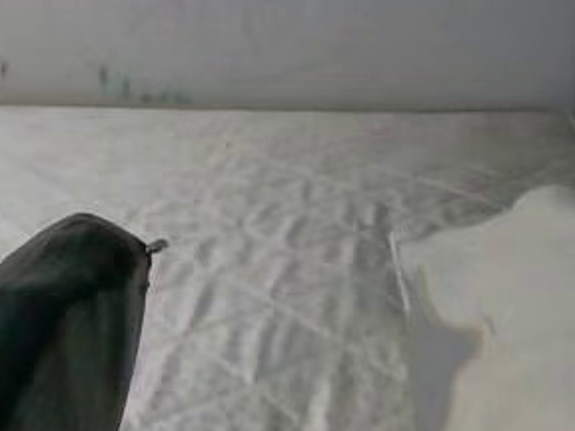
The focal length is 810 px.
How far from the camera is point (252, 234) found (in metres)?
0.917

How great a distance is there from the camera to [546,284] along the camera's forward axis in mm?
465

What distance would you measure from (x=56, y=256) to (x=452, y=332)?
1.416ft

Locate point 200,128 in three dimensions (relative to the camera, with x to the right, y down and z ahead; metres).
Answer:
(-0.137, -0.140, 1.332)

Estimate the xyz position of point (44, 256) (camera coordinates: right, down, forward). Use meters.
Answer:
(-0.025, 0.004, 0.085)

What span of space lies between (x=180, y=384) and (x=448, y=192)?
501 mm

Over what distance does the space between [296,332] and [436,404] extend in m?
0.273

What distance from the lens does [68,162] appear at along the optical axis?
3.898ft

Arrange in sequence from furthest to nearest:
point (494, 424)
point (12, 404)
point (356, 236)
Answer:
point (356, 236) → point (494, 424) → point (12, 404)

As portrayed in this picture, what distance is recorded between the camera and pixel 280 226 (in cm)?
93.4

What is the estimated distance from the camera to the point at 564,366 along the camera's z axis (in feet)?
1.261

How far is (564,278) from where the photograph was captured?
1.513 ft

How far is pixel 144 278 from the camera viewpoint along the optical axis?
0.103 metres

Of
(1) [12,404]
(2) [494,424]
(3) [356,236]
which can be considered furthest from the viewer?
(3) [356,236]

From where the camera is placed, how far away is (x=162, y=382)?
646 mm

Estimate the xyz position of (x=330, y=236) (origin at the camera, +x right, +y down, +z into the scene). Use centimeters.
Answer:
(5.0, 2.4, 90.5)

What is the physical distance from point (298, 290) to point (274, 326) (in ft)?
0.239

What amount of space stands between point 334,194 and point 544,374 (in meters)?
0.650

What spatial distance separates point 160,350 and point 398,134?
692 mm

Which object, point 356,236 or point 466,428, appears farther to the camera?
point 356,236

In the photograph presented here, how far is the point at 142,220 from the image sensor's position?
964 millimetres

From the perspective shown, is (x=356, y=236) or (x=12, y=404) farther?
(x=356, y=236)
